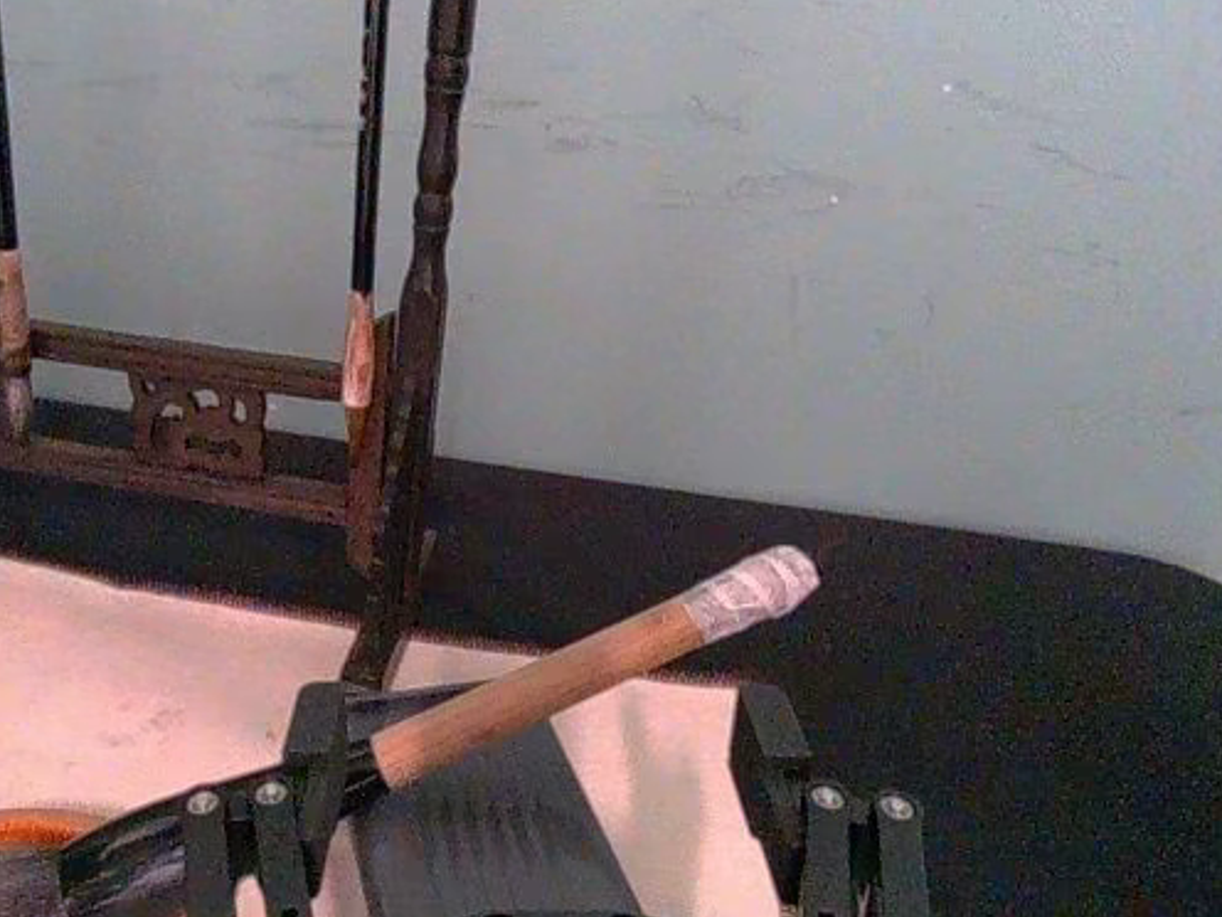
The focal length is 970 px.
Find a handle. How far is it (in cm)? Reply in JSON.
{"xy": [767, 585], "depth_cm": 23.5}
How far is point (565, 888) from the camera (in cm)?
21.4
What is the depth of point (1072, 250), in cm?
43.1
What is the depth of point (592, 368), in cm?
48.5
